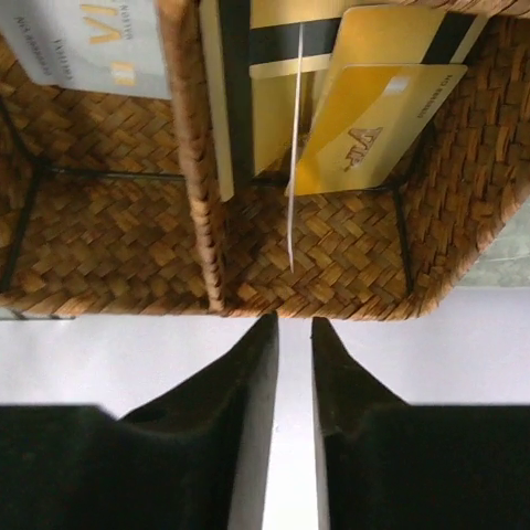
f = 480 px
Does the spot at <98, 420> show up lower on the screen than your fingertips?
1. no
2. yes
2
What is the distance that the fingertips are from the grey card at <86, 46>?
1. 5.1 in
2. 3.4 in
1
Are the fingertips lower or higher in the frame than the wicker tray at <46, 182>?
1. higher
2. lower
2
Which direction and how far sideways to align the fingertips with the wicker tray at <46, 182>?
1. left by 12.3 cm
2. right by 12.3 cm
1
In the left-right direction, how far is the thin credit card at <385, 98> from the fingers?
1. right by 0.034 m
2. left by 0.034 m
1
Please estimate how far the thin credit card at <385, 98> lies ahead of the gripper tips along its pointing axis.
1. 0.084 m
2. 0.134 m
1
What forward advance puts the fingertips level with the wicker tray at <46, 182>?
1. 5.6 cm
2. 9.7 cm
2
